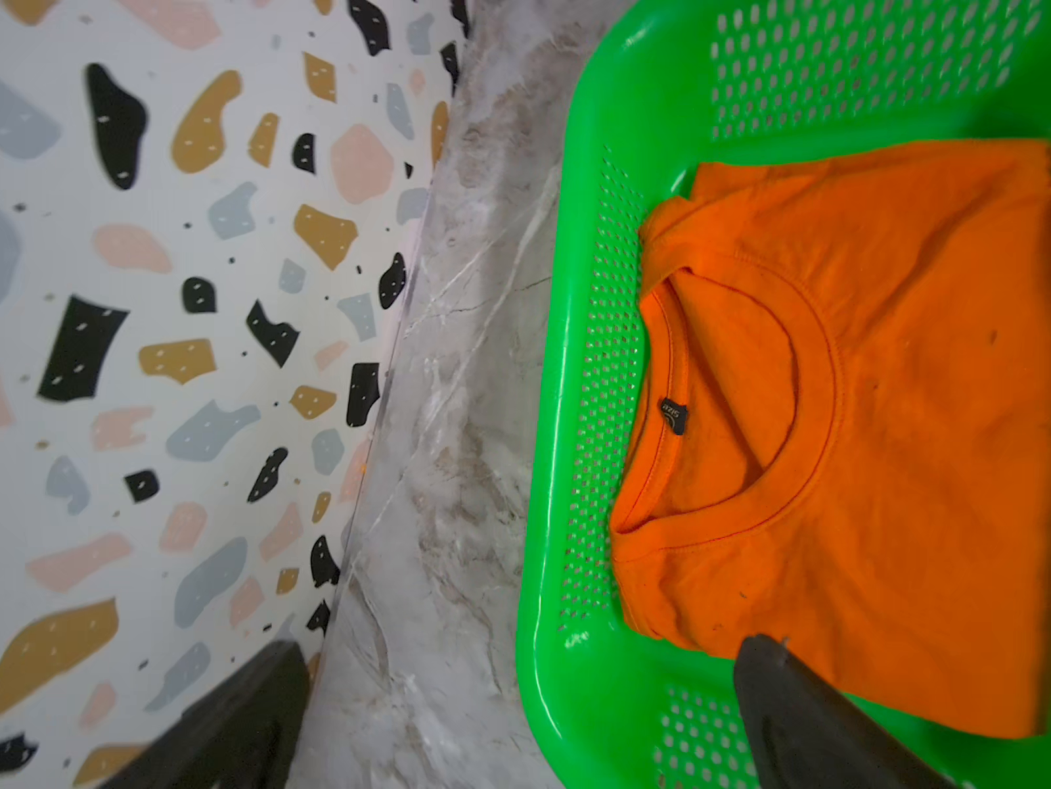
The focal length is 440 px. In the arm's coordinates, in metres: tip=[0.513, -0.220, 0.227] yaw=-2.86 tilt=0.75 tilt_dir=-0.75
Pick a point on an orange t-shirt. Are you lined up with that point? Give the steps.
Orange t-shirt: pixel (864, 308)
Where the gripper would land if it went straight down: (658, 546)
Offset right in the image ≈ 0.105 m
Offset up in the image ≈ 0.110 m
Image right, in the arm's axes = (cos(yaw), sin(yaw)) = (cos(-2.86), sin(-2.86)) = (-0.961, -0.278)
Image up, in the arm's axes = (-sin(yaw), cos(yaw)) = (0.278, -0.961)
Move = offset right × image right + offset up × image up = 0.105 × (-0.961, -0.278) + 0.110 × (0.278, -0.961) = (-0.070, -0.135) m
Goal = tip + move = (0.513, -0.220) + (-0.070, -0.135) = (0.443, -0.355) m
Distance to move = √((-0.070)² + (-0.135)²) = 0.152 m
Lined up (within 0.02 m)? 0.152 ≥ 0.02, so no
